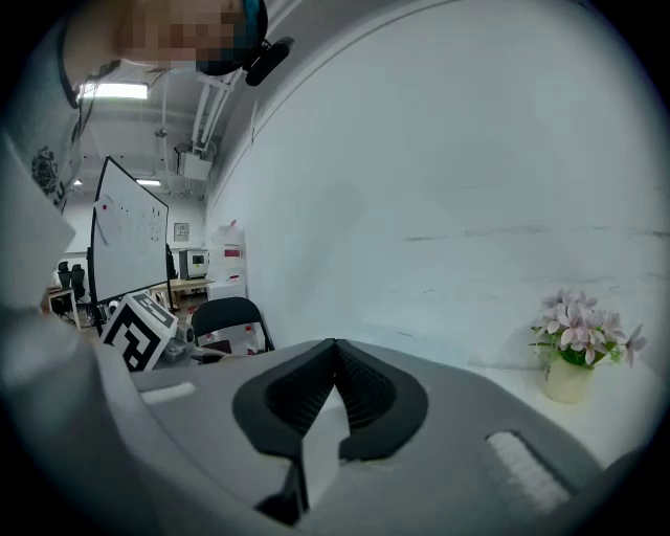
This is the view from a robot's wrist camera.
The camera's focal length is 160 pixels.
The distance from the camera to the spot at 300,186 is 64.9 centimetres.
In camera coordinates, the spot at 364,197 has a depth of 45.1 centimetres.
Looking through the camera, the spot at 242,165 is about 122.5 centimetres away.
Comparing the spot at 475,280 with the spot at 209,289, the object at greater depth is the spot at 209,289.
